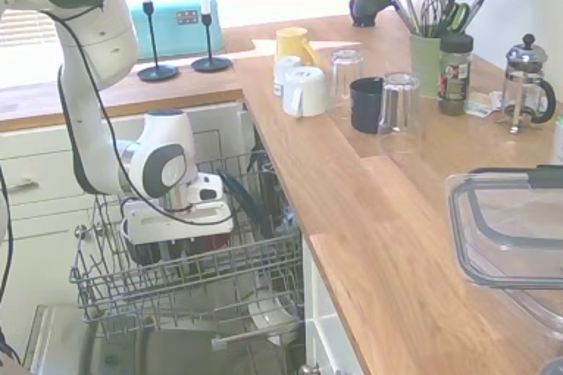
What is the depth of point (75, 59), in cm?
82.8
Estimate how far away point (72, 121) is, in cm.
92.1
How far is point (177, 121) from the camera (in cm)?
101.6
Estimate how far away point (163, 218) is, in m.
1.08
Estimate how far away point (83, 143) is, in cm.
94.6
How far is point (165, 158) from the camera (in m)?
0.95
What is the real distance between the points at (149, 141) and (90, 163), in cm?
10.3
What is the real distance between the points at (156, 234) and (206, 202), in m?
0.12
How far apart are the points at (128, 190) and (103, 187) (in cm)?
4.5
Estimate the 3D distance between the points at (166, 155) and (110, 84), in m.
0.16
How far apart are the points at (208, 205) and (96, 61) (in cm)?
38.0
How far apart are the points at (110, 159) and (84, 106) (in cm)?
10.0
